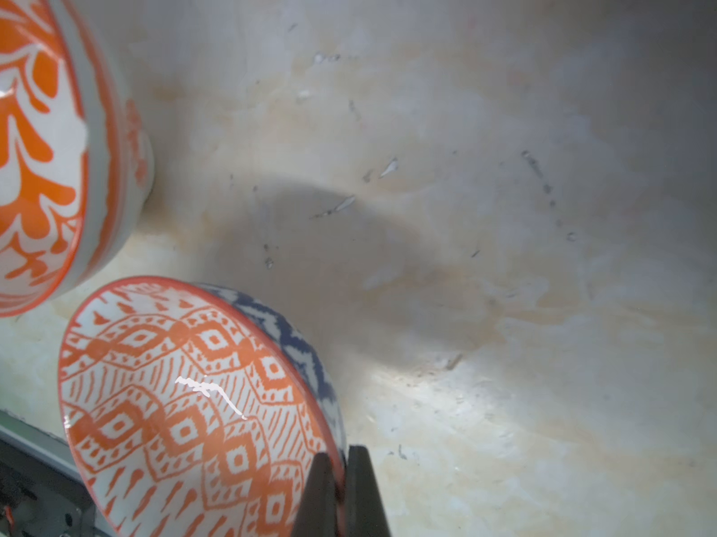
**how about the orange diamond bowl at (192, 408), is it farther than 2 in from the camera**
Yep

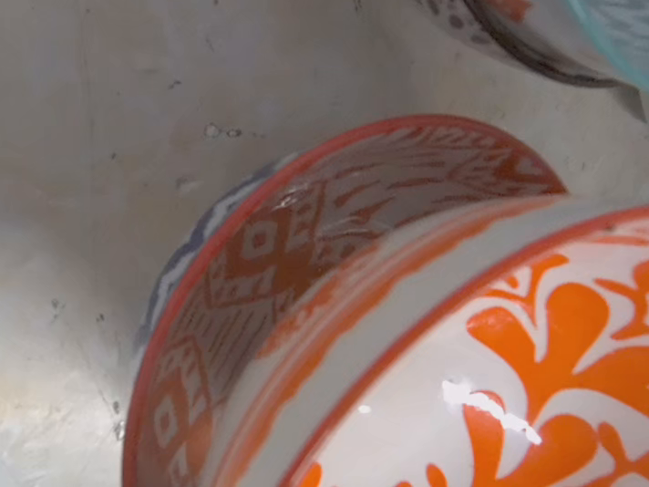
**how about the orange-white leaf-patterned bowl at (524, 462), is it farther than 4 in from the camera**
Yep

